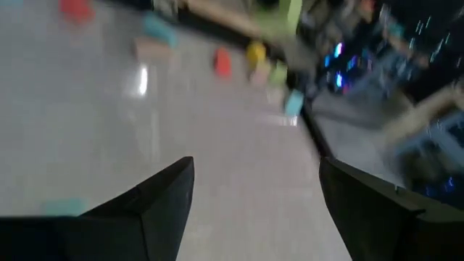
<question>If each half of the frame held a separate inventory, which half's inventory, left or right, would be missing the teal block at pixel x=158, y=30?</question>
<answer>right</answer>
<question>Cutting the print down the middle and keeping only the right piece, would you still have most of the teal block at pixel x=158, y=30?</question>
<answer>no</answer>
